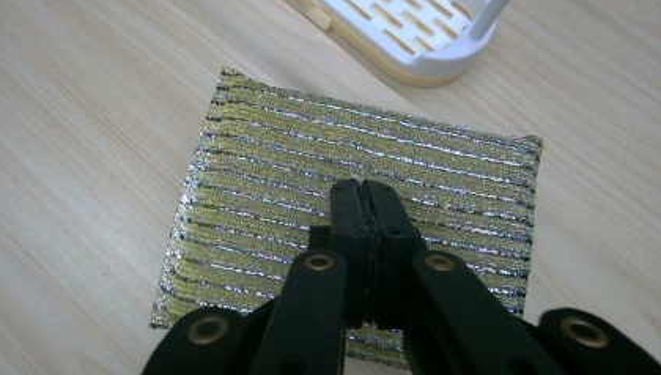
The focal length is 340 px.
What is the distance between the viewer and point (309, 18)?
203 millimetres

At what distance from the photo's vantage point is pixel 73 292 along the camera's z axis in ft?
0.53

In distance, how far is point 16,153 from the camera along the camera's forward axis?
0.583 ft

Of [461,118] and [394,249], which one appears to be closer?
[394,249]

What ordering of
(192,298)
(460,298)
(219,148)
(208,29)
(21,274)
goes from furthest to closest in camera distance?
(208,29) → (21,274) → (219,148) → (192,298) → (460,298)

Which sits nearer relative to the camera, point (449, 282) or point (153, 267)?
point (449, 282)

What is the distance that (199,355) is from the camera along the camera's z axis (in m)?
0.05

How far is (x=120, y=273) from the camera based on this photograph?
0.542ft

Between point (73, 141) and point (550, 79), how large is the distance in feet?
0.89

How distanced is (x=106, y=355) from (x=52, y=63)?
0.16 metres

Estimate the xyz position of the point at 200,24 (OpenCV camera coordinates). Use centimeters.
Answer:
(-7.6, -9.6, 20.0)

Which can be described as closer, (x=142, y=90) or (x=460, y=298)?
(x=460, y=298)

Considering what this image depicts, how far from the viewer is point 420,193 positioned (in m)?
0.14

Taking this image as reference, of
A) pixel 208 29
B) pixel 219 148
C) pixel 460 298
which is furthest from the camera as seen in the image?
pixel 208 29

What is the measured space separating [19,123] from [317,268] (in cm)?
20.4

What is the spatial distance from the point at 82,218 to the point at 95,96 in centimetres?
6.8

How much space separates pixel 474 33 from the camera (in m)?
0.17

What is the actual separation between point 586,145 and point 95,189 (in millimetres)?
269

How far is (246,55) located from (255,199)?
0.344 ft

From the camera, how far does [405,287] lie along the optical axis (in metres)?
0.08

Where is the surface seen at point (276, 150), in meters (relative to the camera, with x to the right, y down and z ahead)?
(-0.022, -0.015, 0.141)

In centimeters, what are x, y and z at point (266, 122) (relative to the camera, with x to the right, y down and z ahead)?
(-2.7, -2.8, 14.5)

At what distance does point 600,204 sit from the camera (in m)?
0.19
